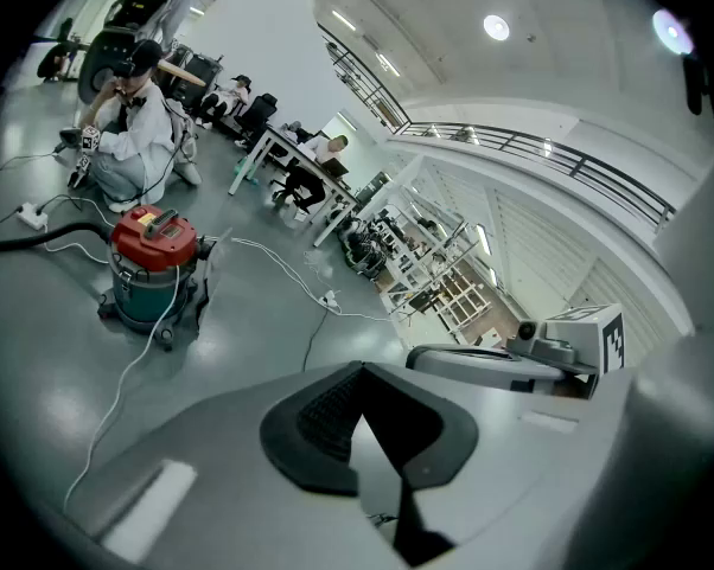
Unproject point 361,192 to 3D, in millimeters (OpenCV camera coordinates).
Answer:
(154, -3592, 6435)

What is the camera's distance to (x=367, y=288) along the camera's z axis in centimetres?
246.2

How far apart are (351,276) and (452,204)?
14.211ft

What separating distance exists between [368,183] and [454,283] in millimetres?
5188

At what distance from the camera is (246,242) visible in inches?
48.79

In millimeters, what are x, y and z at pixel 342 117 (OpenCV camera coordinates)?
(-489, -5259, 4335)

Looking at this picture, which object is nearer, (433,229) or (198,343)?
(198,343)

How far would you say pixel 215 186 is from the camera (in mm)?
1325

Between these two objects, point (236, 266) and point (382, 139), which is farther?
point (382, 139)

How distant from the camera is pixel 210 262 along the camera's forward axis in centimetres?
48.6

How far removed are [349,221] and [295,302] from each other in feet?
7.176

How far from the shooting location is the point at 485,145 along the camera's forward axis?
2345mm

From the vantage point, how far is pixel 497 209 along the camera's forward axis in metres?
2.714

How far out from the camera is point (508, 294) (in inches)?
217.56

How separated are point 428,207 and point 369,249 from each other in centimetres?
179.5

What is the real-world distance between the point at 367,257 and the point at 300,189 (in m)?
1.609

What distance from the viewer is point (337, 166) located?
184.2 cm

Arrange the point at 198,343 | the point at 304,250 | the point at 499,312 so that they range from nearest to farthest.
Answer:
the point at 198,343
the point at 304,250
the point at 499,312

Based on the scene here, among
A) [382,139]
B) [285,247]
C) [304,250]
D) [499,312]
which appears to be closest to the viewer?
[285,247]

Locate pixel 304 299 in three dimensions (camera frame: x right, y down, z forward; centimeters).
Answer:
(-40.9, 11.2, 135.8)

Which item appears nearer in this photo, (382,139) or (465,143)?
(465,143)

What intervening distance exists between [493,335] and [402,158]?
7018 mm

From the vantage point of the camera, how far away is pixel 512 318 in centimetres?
521.1
